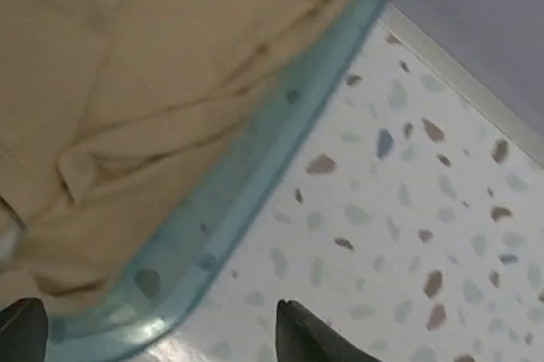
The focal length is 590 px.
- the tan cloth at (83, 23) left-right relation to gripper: Left.
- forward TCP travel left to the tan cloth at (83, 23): 189 mm.
